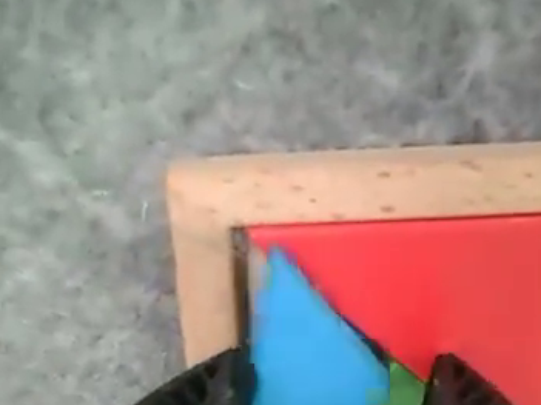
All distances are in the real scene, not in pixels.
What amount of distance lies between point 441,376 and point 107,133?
0.070 m

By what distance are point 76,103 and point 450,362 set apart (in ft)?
0.257

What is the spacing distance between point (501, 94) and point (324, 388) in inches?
2.34

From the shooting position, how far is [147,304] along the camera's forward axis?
13.2 centimetres

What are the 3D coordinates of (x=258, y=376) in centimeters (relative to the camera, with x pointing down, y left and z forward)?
(3.1, 0.2, 12.2)

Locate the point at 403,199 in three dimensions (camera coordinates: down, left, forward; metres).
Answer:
(0.000, -0.022, 0.116)

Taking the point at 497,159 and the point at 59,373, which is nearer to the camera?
the point at 497,159

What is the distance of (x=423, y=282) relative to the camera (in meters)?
0.121

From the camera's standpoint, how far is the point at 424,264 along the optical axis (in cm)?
12.0

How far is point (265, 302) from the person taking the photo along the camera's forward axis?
0.121 metres

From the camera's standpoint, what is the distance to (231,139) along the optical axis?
0.395 feet

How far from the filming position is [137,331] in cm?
13.4

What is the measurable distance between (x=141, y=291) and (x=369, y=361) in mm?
44

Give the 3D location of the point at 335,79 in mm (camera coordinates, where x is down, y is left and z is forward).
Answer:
(-20, -11, 117)

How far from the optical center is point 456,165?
114 millimetres

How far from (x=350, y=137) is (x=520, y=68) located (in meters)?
0.030

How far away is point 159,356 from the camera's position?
13.7 cm

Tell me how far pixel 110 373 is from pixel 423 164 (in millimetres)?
73

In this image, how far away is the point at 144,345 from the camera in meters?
0.136

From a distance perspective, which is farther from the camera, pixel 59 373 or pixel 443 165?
pixel 59 373
